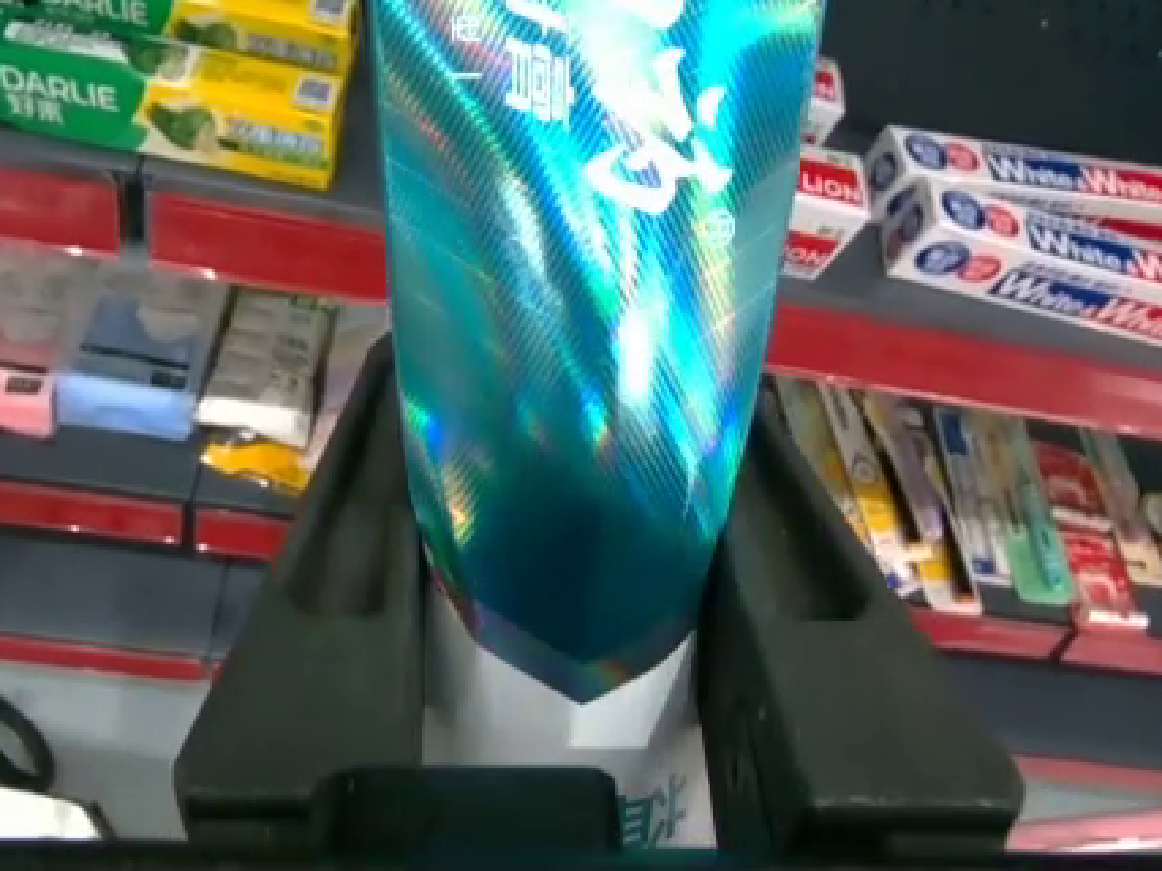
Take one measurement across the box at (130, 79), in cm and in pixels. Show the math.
Real size ≈ 5.3 cm
Opposite edges: (116, 149), (138, 40)
Apparent size = √((138 - 116)² + (149 - 40)²) = 111 px
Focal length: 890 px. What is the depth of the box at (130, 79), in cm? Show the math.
Distance from the camera = focal length × real size / apparent size = 890 × 5.3 / 111 = 42.5 cm
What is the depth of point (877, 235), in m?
0.507
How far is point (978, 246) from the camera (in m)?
0.473
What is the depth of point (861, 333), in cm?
48.4
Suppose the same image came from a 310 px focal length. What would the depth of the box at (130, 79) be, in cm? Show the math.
Distance from the camera = focal length × real size / apparent size = 310 × 5.3 / 111 = 14.8 cm
